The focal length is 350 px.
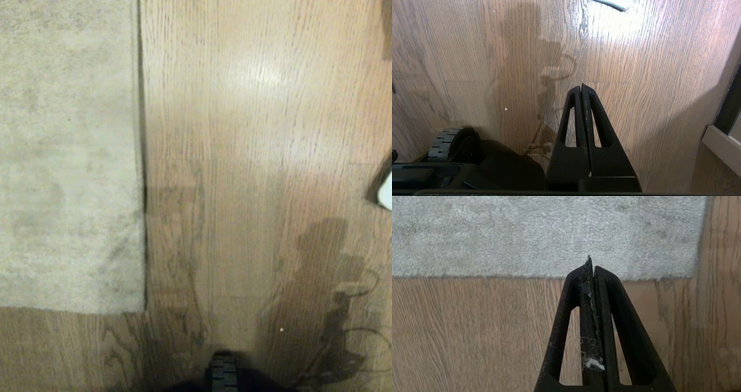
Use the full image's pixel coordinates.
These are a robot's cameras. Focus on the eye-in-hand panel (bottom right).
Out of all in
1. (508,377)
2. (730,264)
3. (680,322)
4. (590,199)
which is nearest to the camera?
(590,199)

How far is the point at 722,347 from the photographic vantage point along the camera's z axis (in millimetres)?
538

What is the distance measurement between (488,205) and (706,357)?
39.1 cm

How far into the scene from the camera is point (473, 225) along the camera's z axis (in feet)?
1.490

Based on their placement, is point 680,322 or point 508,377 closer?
point 680,322

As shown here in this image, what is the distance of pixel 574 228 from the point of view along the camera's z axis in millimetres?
449

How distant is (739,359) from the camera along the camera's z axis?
0.546 meters

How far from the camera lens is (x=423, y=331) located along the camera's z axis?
531mm

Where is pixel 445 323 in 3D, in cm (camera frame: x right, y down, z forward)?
(-18.1, 4.4, 52.3)

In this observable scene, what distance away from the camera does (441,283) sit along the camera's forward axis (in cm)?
49.6

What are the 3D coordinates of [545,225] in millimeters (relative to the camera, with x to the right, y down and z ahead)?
(-27, -87, 451)

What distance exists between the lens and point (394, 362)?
21.95 inches

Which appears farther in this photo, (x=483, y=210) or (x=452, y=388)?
(x=452, y=388)

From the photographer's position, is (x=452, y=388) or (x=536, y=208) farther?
(x=452, y=388)

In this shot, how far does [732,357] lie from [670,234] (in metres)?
0.236

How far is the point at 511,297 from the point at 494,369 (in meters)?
0.133

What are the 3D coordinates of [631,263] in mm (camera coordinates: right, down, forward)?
(84, -39, 461)

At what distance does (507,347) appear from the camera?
539 millimetres

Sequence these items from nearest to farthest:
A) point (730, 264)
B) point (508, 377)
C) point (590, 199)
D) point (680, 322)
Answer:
point (590, 199) < point (730, 264) < point (680, 322) < point (508, 377)

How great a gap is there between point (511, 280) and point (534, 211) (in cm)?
10.4

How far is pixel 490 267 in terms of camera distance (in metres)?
0.476

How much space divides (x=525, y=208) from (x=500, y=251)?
0.067 metres

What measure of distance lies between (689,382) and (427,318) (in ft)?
1.371
